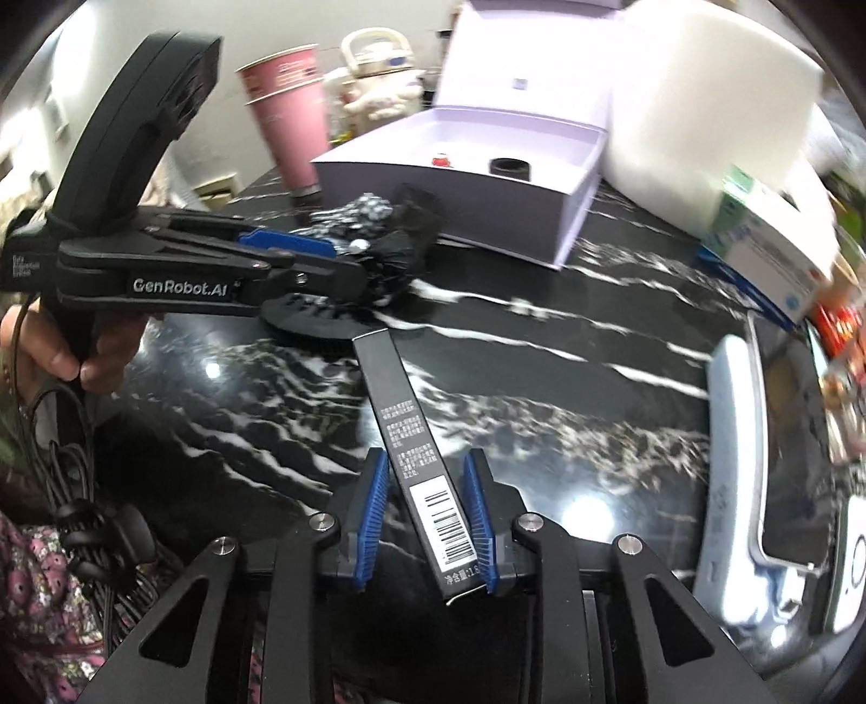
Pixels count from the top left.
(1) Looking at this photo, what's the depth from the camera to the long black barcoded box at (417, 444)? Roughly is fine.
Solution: 0.12m
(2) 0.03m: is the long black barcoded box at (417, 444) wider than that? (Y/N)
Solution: N
